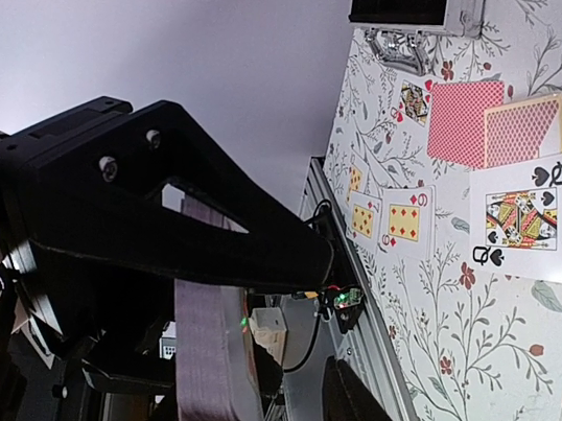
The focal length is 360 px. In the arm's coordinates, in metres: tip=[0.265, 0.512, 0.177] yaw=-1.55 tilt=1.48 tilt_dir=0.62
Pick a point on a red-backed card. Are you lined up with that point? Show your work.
Red-backed card: pixel (455, 141)
Spot straight below the gripper: (266, 377)
Error right in the picture ≈ -0.063 m (as if seen from straight overhead; perspective puts the point's pixel right of the landing spot)
Error up in the picture ≈ 0.154 m
Picture right, in the arm's axes = (cos(yaw), sin(yaw)) = (cos(-1.55), sin(-1.55)) = (0.021, -1.000)
Picture up, in the arm's axes = (-sin(yaw), cos(yaw)) = (1.000, 0.021)
Move = error right × picture right + error up × picture up = -0.063 × (0.021, -1.000) + 0.154 × (1.000, 0.021) = (0.153, 0.066) m
Target = tip + move = (0.265, 0.512) + (0.153, 0.066) = (0.418, 0.578) m
Distance to move = √(0.153² + 0.066²) = 0.167 m
Lined up (within 0.02 m)? 0.167 ≥ 0.02, so no
